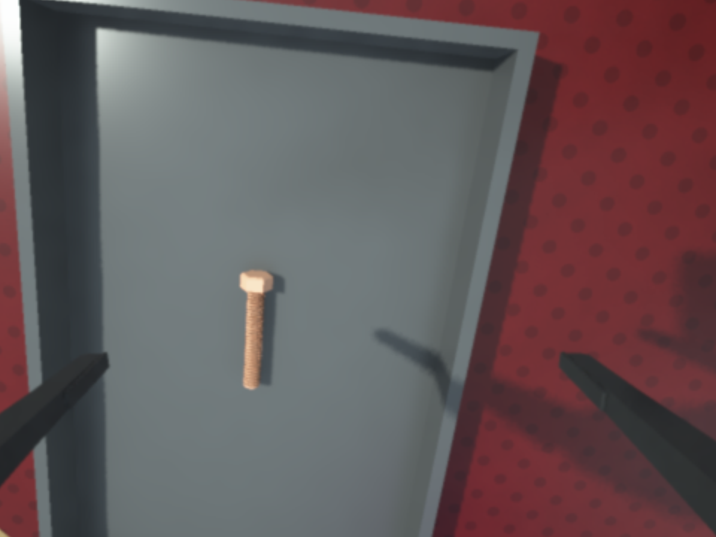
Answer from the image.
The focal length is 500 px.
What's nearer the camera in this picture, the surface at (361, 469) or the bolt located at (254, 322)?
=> the bolt located at (254, 322)
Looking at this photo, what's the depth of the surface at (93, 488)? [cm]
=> 25.4 centimeters
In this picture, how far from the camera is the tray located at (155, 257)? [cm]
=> 22.2 centimeters
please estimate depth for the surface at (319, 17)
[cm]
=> 17.6 centimeters
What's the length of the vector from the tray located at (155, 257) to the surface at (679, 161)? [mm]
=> 232 millimeters
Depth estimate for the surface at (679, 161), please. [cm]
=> 22.6 centimeters
